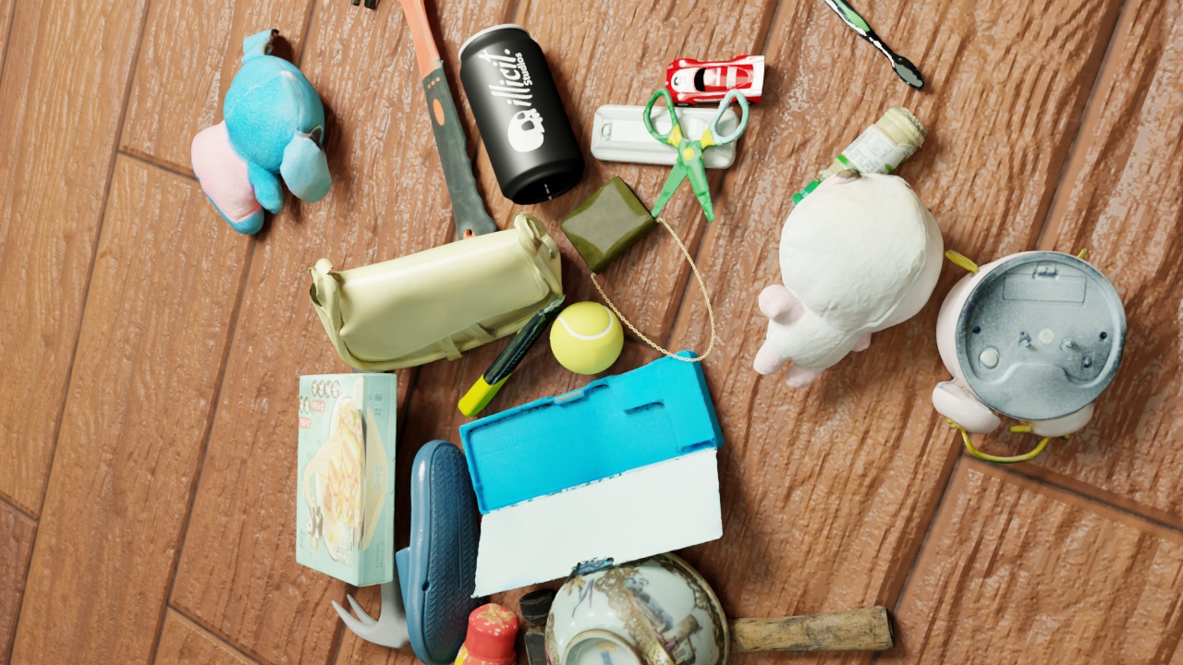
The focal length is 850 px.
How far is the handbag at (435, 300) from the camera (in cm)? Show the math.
Opposite edges: (321, 324), (561, 268)
Real span ≈ 22.1 cm
Apparent span = √((561 − 321)² + (324 − 268)²) = 246 px
Distance = focal length × real span ÷ apparent span = 850 × 22.1 ÷ 246 = 76.4 cm
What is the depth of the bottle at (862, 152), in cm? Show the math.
Opposite edges: (795, 203), (905, 107)
Real span ≈ 11.6 cm
Apparent span = √((905 − 795)² + (203 − 107)²) = 146 px
Distance = focal length × real span ÷ apparent span = 850 × 11.6 ÷ 146 = 67.5 cm
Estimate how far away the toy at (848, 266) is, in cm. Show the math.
Opposite edges: (840, 171), (840, 361)
Real span ≈ 14.4 cm
Apparent span = 361 − 171 = 190 px
Distance = focal length × real span ÷ apparent span = 850 × 14.4 ÷ 190 = 64.4 cm
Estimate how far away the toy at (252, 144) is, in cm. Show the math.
Opposite edges: (259, 32), (259, 231)
Real span ≈ 21.2 cm
Apparent span = 231 − 32 = 199 px
Distance = focal length × real span ÷ apparent span = 850 × 21.2 ÷ 199 = 90.6 cm
